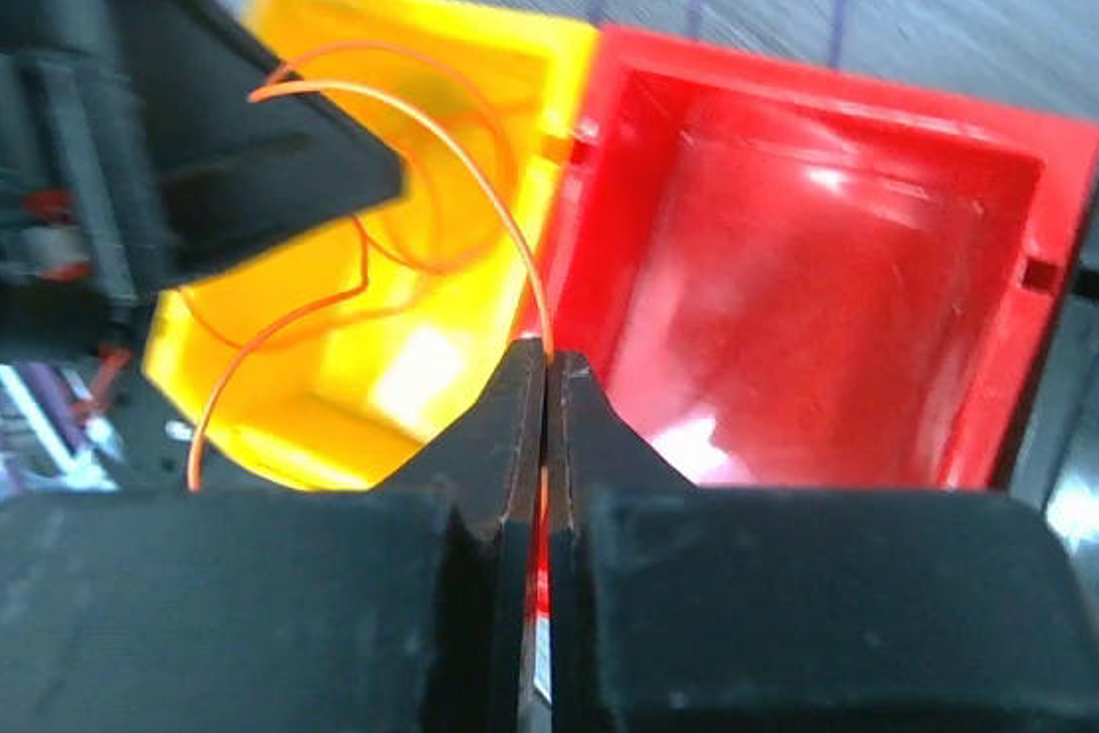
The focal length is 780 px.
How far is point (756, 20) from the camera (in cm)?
26.8
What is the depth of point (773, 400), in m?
0.26
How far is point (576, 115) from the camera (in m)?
0.21
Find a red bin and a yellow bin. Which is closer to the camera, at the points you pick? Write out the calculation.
Red bin: pixel (805, 265), depth ~ 25.4 cm
Yellow bin: pixel (331, 409), depth ~ 31.0 cm
Comparison: 25.4 < 31.0
Closer: red bin
